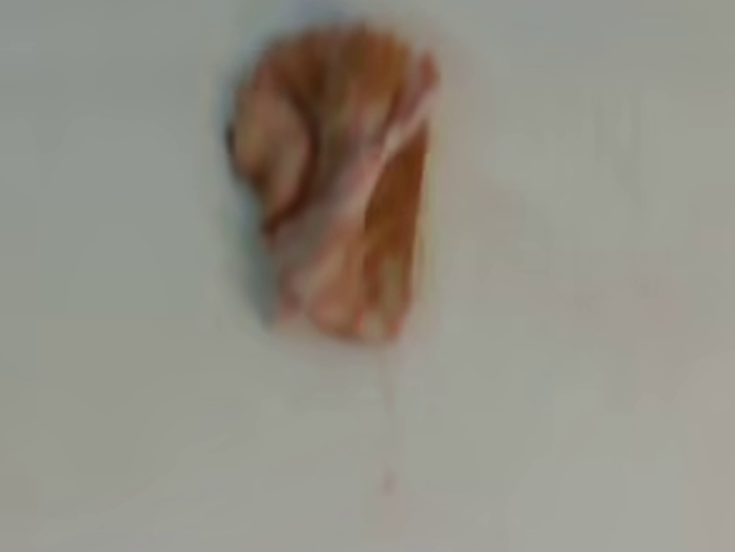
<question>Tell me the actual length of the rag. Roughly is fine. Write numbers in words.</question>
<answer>ten centimetres</answer>
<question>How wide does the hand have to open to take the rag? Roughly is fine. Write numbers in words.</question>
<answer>six centimetres</answer>
